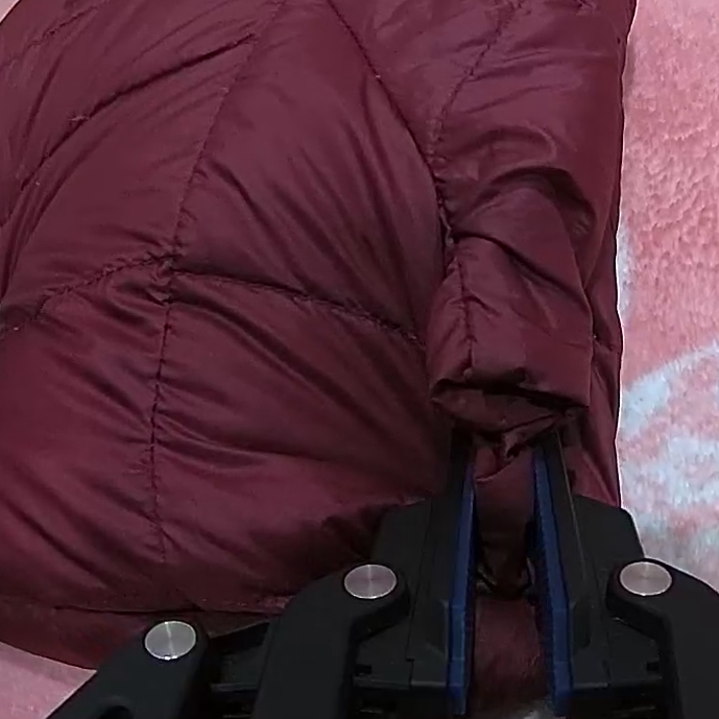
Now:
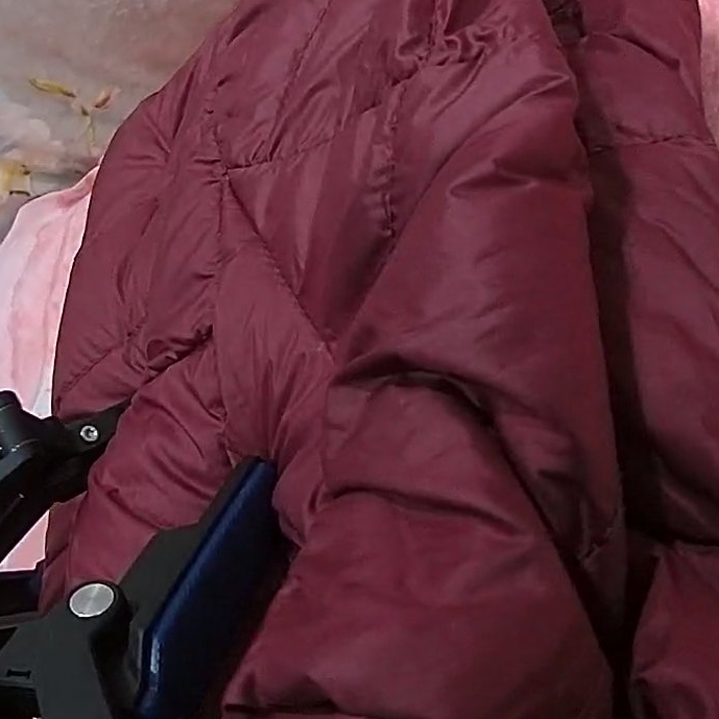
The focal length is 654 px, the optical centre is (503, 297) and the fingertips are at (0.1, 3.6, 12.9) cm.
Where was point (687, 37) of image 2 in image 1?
[625, 29]
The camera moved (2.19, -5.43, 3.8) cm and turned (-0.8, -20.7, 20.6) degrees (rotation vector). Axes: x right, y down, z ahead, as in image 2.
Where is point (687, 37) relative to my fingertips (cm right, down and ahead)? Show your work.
Match in image 1: (625, 29)
Lens distortion: too large to triangulate
Estimated depth ~ 12.5 cm
Right of the camera ~ 3.8 cm
Down from the camera ~ -5.4 cm
Offset = (right, down, depth) - fingertips = (3.8, -5.4, 12.5) - (0.1, 3.6, 12.9) = (3.7, -9.0, -0.4) cm
Would closing now pinch that exact spot? no
